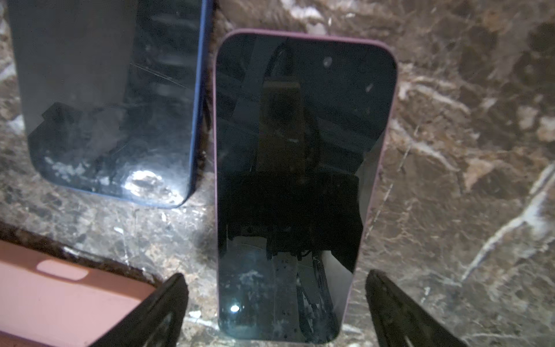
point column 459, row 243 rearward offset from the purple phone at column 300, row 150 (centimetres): 2.2
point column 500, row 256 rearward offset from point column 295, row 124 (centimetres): 2.7
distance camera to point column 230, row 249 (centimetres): 9.6
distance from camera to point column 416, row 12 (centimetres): 7.7
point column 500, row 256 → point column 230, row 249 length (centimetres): 14.7
